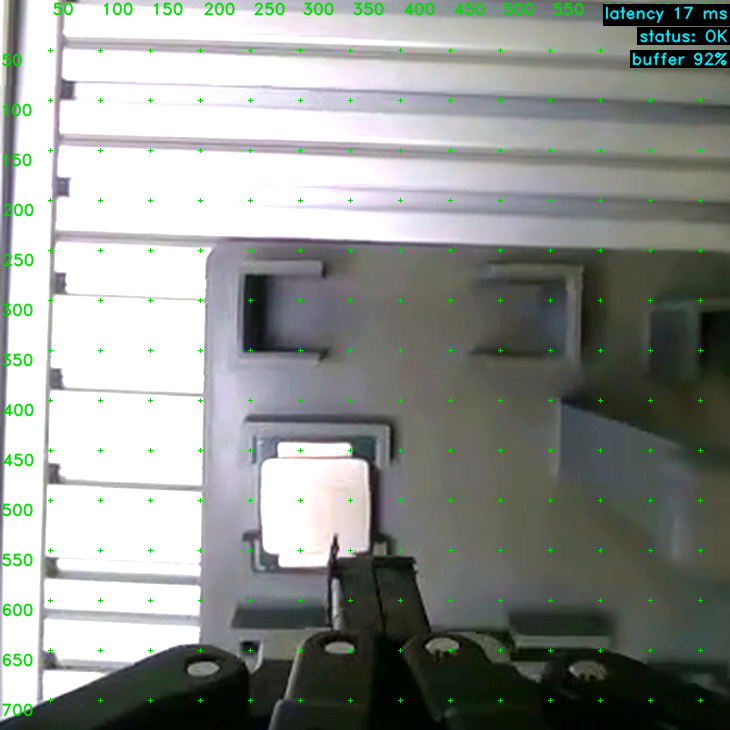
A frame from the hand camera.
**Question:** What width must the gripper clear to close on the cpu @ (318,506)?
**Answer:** approximately 4.2 cm

